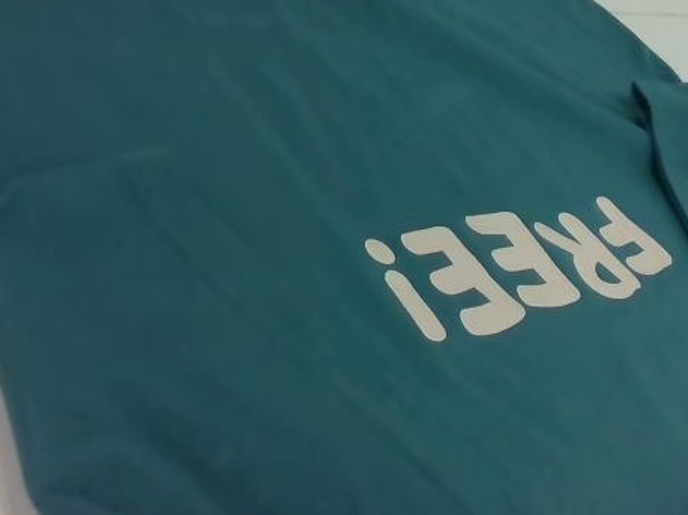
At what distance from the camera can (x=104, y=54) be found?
363 millimetres

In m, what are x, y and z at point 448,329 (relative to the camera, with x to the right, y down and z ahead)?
(0.038, 0.026, 0.332)

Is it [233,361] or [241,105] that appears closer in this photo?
[233,361]

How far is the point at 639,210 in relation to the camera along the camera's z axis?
17.73 inches

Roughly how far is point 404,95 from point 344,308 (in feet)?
0.509

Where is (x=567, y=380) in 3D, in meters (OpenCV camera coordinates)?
(0.082, 0.046, 0.340)

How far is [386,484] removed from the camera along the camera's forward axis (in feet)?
0.889

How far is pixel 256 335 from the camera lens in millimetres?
290

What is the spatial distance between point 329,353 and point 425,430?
0.039m

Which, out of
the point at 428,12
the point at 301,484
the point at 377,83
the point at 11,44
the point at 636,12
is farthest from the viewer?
the point at 636,12

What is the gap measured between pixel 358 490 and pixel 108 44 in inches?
8.24

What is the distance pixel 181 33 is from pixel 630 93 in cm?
27.2

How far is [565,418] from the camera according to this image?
325mm

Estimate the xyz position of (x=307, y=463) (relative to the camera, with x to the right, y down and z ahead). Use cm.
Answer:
(-1.1, 5.9, 26.4)

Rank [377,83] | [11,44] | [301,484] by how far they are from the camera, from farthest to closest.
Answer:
[377,83]
[11,44]
[301,484]

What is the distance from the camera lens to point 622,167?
18.58 inches

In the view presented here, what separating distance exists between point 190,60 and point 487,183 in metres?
0.141

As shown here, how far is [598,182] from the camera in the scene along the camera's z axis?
45.3cm

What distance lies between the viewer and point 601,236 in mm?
420

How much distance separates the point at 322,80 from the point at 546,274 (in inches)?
5.24

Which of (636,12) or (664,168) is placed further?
(636,12)

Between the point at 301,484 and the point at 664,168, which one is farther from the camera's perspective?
the point at 664,168

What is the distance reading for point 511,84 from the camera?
0.483 meters
